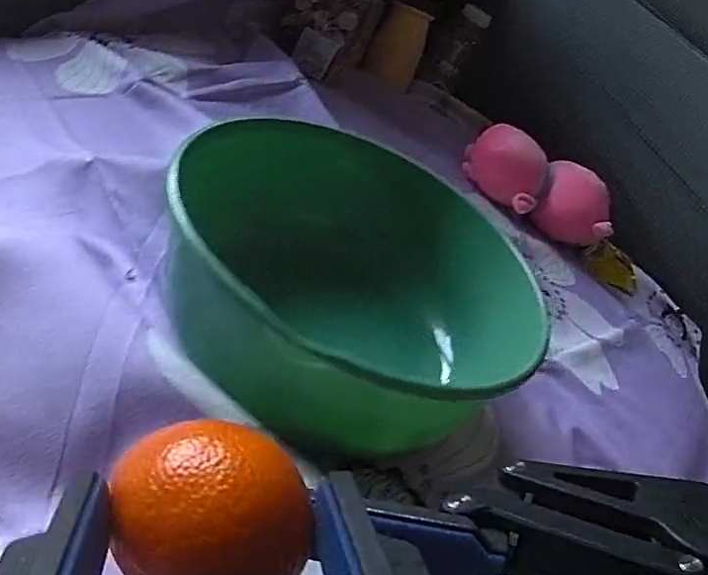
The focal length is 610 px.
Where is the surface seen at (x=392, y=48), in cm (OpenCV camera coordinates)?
(6.2, -31.7, 77.1)

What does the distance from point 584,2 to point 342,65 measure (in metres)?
0.432

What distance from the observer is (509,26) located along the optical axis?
79.9 centimetres

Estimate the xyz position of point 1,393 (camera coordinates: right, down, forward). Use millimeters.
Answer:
(-138, 41, 207)

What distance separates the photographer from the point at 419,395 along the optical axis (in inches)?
8.75

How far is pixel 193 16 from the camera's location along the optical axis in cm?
60.0

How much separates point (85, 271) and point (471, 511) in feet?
0.650

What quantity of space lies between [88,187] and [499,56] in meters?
0.652

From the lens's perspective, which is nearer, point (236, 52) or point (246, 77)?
point (246, 77)

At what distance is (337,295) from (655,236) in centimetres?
53.7

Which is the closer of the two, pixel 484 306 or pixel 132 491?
pixel 132 491

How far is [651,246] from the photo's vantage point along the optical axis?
0.721 metres

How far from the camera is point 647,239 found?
72.2cm

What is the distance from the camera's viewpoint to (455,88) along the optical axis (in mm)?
824

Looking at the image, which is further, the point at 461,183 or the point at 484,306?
the point at 461,183

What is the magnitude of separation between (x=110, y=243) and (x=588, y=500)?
0.273 meters

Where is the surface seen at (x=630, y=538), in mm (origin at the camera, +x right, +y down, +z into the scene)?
(71, 58, 130)

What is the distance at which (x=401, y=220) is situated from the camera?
0.385 meters

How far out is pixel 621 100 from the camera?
0.742 metres

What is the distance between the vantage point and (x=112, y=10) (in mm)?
542

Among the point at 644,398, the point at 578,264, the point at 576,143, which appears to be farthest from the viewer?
the point at 576,143

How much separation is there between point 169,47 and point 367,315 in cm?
36.6

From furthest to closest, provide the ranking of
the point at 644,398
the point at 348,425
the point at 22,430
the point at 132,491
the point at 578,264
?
the point at 578,264 → the point at 644,398 → the point at 348,425 → the point at 22,430 → the point at 132,491
